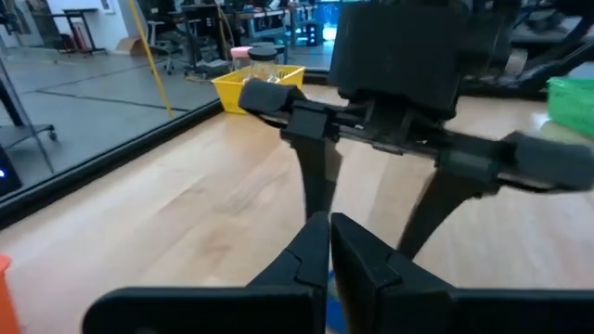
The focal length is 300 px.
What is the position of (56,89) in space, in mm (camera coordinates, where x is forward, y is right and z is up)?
(4144, -3393, 1131)

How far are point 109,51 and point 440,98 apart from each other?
23.688 ft

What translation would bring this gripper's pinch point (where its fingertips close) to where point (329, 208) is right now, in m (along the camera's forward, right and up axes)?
(0.084, 0.009, -0.005)

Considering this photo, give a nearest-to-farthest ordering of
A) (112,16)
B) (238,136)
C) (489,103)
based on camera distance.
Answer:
(238,136), (489,103), (112,16)

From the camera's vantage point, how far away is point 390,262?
2.69 inches

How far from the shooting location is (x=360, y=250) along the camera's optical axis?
75 mm

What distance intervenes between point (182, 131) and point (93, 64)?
6.011m

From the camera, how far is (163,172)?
1.153 feet

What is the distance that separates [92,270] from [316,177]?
0.186 m

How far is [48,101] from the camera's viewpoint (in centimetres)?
359.5

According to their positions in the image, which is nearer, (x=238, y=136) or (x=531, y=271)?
(x=531, y=271)

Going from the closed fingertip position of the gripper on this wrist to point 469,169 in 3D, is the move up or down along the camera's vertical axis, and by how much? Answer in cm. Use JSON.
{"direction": "up", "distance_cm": 2.0}

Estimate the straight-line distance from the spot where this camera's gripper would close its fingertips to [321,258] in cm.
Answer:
3.9

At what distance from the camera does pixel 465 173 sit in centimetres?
13.6

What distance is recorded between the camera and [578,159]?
0.400 ft

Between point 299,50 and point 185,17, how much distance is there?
1864 mm

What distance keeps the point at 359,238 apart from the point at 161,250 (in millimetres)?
208

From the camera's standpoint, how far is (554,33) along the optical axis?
0.772m

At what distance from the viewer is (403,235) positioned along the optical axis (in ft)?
0.528

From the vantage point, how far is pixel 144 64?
5.073 m

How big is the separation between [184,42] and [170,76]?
579 millimetres

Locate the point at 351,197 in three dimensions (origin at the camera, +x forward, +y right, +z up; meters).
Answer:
(0.297, 0.051, -0.026)

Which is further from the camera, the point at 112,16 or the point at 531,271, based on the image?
the point at 112,16

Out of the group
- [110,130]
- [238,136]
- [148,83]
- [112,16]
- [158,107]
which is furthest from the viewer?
[112,16]

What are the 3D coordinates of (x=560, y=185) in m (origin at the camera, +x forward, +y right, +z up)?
(0.123, 0.108, -0.006)

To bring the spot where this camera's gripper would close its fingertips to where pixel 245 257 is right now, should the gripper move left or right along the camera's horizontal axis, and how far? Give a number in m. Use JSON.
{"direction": "left", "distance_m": 0.052}

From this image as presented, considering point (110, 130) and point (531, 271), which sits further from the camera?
point (110, 130)
